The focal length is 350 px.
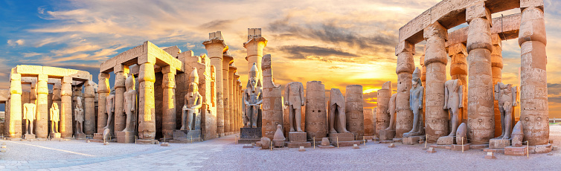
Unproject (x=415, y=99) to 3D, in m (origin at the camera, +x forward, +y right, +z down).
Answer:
(16.19, 6.31, 0.64)

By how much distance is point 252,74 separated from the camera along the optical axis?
19.0 metres

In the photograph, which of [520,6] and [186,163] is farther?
[520,6]

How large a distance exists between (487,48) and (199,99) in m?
14.8

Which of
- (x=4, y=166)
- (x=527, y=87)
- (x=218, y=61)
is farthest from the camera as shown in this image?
(x=218, y=61)

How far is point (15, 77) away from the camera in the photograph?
23406 millimetres

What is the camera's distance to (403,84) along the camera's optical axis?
17.6 metres

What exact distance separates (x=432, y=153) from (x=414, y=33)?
703cm

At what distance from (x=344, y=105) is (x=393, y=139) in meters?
3.01

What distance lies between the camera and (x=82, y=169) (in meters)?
9.81

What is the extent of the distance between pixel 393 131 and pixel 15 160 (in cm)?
1616

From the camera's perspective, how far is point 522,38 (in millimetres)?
12641

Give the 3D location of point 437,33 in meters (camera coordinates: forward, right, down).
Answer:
(15.62, 7.06, -2.37)

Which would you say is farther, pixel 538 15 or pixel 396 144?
pixel 396 144

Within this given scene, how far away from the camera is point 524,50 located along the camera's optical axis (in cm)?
1270

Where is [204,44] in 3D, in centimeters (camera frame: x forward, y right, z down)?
(2750, -606, -328)

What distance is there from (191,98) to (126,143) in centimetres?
418

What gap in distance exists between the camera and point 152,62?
19188 millimetres

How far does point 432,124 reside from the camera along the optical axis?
596 inches

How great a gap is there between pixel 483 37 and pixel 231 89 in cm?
2317

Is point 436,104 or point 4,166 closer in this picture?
point 4,166

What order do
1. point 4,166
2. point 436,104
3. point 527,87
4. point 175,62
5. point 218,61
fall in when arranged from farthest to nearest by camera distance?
point 218,61 > point 175,62 > point 436,104 > point 527,87 > point 4,166

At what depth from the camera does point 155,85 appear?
23.7 meters
